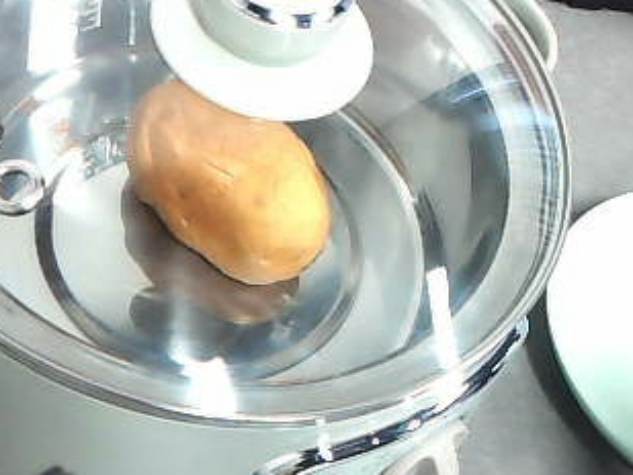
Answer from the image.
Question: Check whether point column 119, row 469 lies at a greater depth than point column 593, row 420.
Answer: Nope

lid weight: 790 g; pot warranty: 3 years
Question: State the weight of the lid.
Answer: The lid weighs 790 g.

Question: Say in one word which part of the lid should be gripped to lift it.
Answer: Knob

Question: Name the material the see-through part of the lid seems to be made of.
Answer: Clear glass

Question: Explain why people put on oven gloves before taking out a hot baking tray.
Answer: Oven gloves protect their hands from being burned.

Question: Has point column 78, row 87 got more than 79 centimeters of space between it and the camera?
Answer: Nope

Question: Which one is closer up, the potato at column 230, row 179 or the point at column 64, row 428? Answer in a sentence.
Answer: That would be the point at column 64, row 428.

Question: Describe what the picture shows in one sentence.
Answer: A brown potato is seen through the clear lid of a pot on a grey surface, with part of a pale green and white object at the right.

